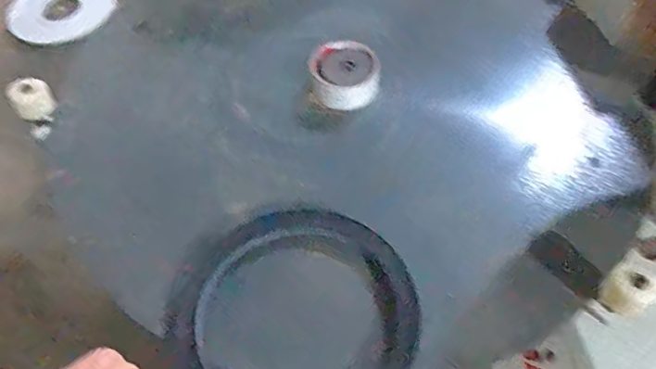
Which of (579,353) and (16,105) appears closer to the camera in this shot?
(579,353)

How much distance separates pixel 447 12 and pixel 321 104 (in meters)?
0.281

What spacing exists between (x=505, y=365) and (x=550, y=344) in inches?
2.18

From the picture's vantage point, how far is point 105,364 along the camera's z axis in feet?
1.092

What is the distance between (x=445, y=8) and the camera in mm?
779

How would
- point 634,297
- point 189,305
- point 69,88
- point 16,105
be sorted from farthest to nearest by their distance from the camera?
point 69,88 > point 16,105 > point 189,305 > point 634,297

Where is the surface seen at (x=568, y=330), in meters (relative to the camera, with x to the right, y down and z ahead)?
(0.248, 0.151, 0.536)

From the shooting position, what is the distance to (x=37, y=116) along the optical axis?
62.9cm

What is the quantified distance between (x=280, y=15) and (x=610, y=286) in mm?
535

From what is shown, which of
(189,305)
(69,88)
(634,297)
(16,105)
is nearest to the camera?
(634,297)

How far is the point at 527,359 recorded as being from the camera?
55.4 cm

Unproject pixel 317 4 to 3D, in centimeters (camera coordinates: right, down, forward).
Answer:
(-1.5, -26.1, 75.3)

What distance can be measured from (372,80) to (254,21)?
19.7cm

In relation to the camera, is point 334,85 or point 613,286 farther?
point 334,85

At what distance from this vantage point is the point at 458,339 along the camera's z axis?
0.763 metres

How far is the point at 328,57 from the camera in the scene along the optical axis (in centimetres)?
65.1

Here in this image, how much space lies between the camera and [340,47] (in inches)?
26.13

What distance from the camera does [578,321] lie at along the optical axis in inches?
20.89

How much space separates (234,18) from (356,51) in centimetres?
18.7

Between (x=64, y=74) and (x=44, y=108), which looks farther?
(x=64, y=74)

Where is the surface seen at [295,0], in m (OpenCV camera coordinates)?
(-0.048, -0.266, 0.751)

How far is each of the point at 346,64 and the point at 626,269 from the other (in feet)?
1.247

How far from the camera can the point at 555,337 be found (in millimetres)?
543
